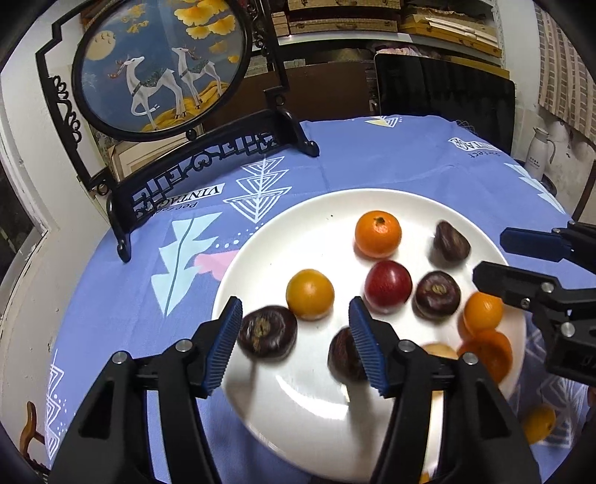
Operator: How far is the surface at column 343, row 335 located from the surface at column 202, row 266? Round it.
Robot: 0.18 meters
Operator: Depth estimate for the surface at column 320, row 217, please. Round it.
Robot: 0.24 meters
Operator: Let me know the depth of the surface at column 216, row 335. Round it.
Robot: 0.09 meters
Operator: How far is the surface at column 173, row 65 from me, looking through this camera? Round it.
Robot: 0.23 meters
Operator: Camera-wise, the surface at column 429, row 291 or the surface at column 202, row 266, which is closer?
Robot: The surface at column 429, row 291
